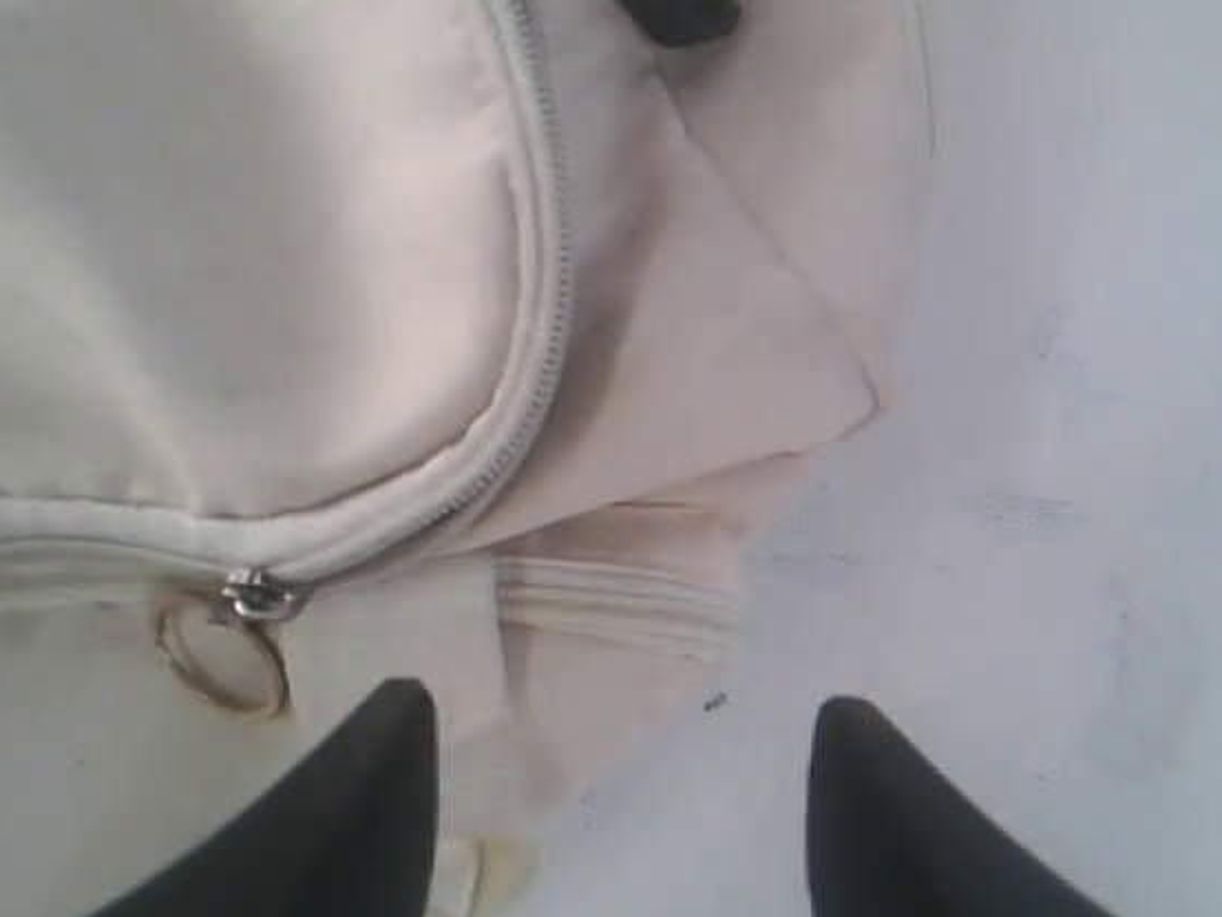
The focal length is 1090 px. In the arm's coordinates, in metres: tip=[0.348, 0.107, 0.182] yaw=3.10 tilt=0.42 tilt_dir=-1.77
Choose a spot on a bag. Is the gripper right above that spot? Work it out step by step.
Bag: pixel (398, 336)
Where the gripper would land: (587, 688)
Error right in the picture: about -0.031 m
Error up in the picture: about 0.056 m
Picture right, in the arm's axes = (cos(yaw), sin(yaw)) = (cos(3.10), sin(3.10)) = (-0.999, 0.042)
Picture up, in the arm's axes = (-sin(yaw), cos(yaw)) = (-0.042, -0.999)
Move = error right * picture right + error up * picture up = -0.031 * (-0.999, 0.042) + 0.056 * (-0.042, -0.999) = (0.029, -0.057) m
Target = tip + move = (0.348, 0.107) + (0.029, -0.057) = (0.377, 0.050) m
Distance to move = sqrt(0.029^2 + (-0.057)^2) = 0.064 m
Lined up (within 0.02 m)? 0.064 >= 0.02, so no
